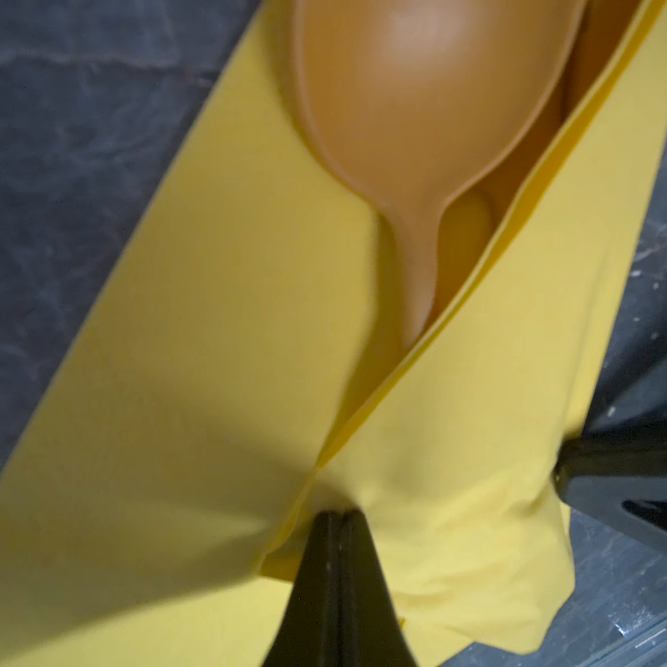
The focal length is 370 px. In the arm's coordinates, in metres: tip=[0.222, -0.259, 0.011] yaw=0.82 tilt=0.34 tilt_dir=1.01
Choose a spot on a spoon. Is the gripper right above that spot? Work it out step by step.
Spoon: pixel (425, 81)
Where the gripper would land: (334, 537)
Error right in the picture ≈ 0.013 m
Error up in the picture ≈ 0.093 m
Picture right, in the arm's axes = (cos(yaw), sin(yaw)) = (cos(0.82), sin(0.82)) = (0.682, 0.731)
Picture up, in the arm's axes = (-sin(yaw), cos(yaw)) = (-0.731, 0.682)
Move = error right × picture right + error up × picture up = 0.013 × (0.682, 0.731) + 0.093 × (-0.731, 0.682) = (-0.059, 0.073) m
Goal = tip + move = (0.222, -0.259) + (-0.059, 0.073) = (0.163, -0.186) m
Length of the move = √((-0.059)² + 0.073²) = 0.094 m
Lined up (within 0.02 m)? 0.094 ≥ 0.02, so no
